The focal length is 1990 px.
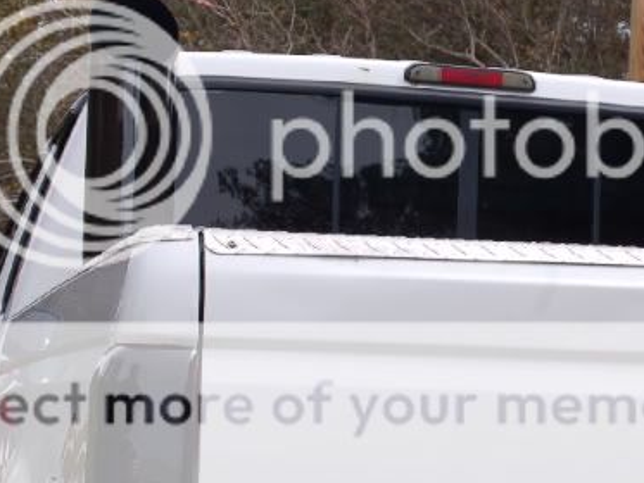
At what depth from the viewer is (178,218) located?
437 centimetres

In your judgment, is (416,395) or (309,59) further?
(309,59)

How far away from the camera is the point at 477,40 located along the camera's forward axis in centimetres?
2329

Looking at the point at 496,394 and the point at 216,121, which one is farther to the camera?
the point at 216,121

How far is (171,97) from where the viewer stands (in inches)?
175

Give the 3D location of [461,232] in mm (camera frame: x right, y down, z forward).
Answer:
(321, -22, 4564)

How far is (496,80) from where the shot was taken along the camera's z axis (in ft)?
14.9

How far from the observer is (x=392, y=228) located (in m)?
4.51

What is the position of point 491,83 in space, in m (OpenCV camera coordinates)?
(0.39, -0.36, 4.53)

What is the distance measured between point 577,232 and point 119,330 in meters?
2.05

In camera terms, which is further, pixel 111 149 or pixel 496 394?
pixel 111 149

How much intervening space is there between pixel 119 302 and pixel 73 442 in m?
0.23

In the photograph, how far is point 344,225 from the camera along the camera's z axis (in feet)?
14.8

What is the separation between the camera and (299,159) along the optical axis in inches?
178

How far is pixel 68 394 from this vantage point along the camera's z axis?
10.1 ft

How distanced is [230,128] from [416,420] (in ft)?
5.81

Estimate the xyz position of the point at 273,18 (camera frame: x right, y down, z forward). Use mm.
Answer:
(-521, -2405, 21411)

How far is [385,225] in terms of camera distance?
450 centimetres

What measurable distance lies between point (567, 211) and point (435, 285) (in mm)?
1872

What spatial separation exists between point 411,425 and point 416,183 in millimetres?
1772

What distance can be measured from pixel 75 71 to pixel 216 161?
14615 millimetres
